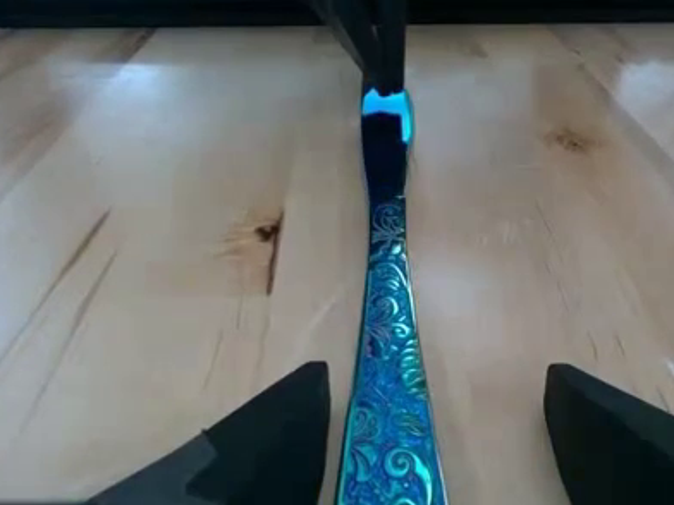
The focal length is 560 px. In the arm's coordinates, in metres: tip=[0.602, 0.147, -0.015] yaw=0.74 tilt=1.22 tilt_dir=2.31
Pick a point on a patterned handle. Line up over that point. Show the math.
Patterned handle: pixel (392, 435)
Going straight down, the gripper lands at: (441, 414)
Error right in the image ~ -0.010 m
Error up in the image ~ -0.010 m
Image right, in the arm's axes = (cos(yaw), sin(yaw)) = (cos(0.74), sin(0.74)) = (0.738, 0.674)
Image up, in the arm's axes = (-sin(yaw), cos(yaw)) = (-0.674, 0.738)
Move = error right * image right + error up * image up = -0.010 * (0.738, 0.674) + (-0.010) * (-0.674, 0.738) = (-0.001, -0.014) m
Target = tip + move = (0.602, 0.147) + (-0.001, -0.014) = (0.601, 0.133) m
Distance to move = sqrt((-0.001)**2 + (-0.014)**2) = 0.014 m
Lined up already (within 0.02 m)? 0.014 < 0.02, so yes
